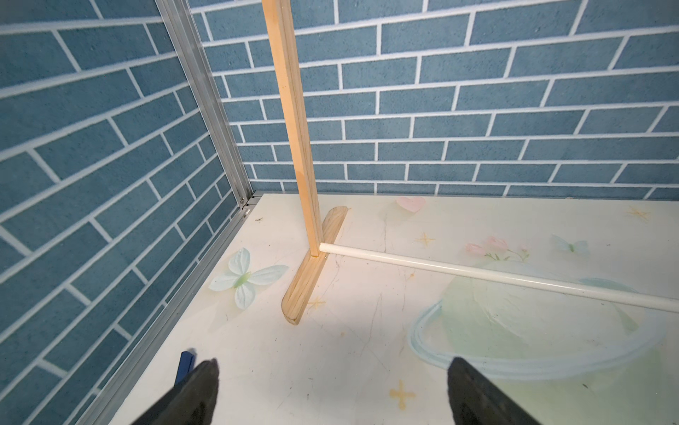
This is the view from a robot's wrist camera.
- is the gripper right of the thin bottom bar
Reply YES or NO.
- NO.
- if the hand moves 600 mm straight ahead, does it still fall short of the thin bottom bar
Reply YES or NO.
- NO.
